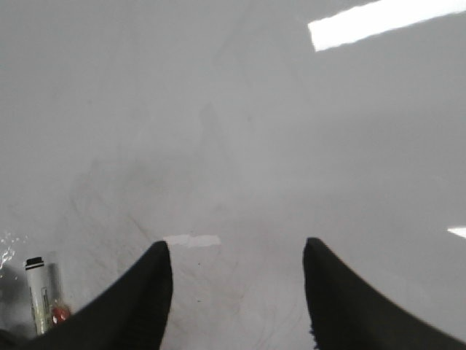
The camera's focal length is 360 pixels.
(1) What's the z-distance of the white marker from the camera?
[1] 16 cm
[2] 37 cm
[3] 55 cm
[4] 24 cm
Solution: 2
